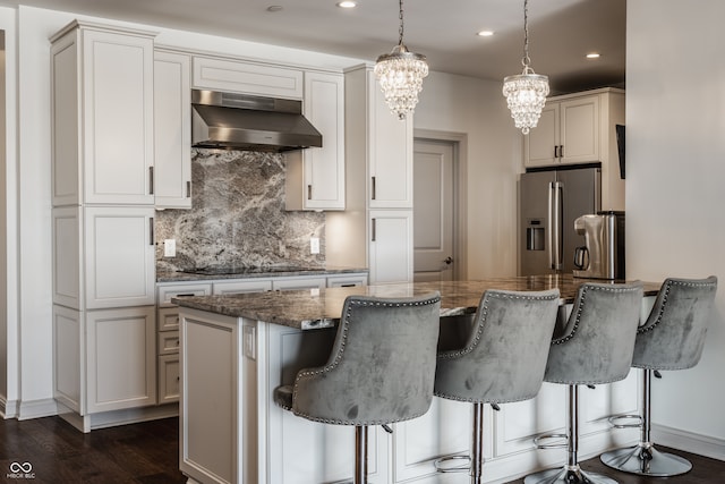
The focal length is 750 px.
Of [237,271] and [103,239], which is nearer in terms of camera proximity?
[103,239]

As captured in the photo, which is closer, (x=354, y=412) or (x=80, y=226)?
(x=354, y=412)

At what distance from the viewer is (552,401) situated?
3.69 m

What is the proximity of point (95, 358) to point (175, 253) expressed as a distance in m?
1.04

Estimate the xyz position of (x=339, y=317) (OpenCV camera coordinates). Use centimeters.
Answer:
(-8, 27, 266)

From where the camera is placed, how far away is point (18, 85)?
4578 millimetres

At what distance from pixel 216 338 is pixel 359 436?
75cm

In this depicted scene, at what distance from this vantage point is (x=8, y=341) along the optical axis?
463cm

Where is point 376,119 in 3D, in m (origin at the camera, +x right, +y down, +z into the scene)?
(0.10, -0.90, 5.50)

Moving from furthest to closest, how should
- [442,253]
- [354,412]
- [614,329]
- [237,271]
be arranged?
1. [442,253]
2. [237,271]
3. [614,329]
4. [354,412]

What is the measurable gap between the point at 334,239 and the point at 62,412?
2295 mm

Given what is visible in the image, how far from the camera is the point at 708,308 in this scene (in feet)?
11.7

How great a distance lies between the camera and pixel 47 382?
4703 mm

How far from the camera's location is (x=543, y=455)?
366cm

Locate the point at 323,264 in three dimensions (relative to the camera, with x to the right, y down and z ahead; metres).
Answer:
(-0.31, 0.18, 5.93)

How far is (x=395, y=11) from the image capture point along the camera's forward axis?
4.85 metres

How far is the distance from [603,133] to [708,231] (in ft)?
9.09

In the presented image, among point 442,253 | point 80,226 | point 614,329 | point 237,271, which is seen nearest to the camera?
point 614,329

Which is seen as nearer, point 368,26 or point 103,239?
point 103,239

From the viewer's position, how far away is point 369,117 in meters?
5.47

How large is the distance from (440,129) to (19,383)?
3.94 meters

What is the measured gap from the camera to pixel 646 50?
4211 millimetres

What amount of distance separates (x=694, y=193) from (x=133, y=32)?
3.33 meters
